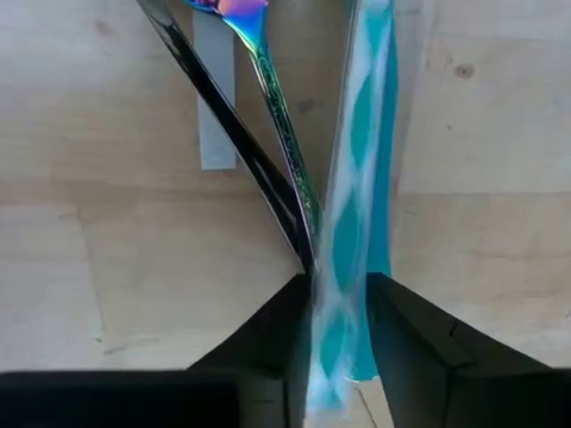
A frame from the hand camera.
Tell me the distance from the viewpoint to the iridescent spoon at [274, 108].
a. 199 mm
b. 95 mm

b. 95 mm

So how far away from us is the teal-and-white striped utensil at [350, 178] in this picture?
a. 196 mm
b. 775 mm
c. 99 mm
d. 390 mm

c. 99 mm

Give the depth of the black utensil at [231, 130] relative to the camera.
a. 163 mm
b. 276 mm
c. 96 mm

c. 96 mm

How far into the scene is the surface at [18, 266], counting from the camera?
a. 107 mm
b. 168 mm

a. 107 mm

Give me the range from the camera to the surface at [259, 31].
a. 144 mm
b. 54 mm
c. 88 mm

c. 88 mm

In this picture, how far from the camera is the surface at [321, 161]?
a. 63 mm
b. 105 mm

b. 105 mm

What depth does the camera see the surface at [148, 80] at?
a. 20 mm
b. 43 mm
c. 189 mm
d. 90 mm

d. 90 mm

